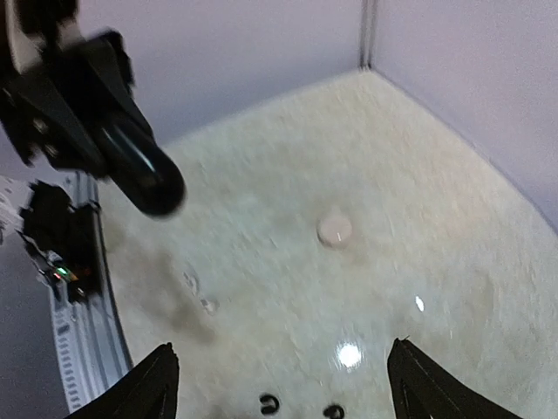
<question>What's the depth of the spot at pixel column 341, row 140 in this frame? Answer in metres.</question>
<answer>Maybe 0.541 m.</answer>
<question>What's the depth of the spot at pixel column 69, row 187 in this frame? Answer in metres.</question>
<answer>Maybe 0.545 m.</answer>
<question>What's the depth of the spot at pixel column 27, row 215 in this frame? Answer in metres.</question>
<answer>Maybe 0.317 m.</answer>
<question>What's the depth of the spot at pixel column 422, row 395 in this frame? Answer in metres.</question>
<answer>Maybe 0.067 m.</answer>
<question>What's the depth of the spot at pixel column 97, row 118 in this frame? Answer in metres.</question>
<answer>Maybe 0.133 m.</answer>
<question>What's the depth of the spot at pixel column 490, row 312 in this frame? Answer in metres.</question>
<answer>Maybe 0.333 m.</answer>
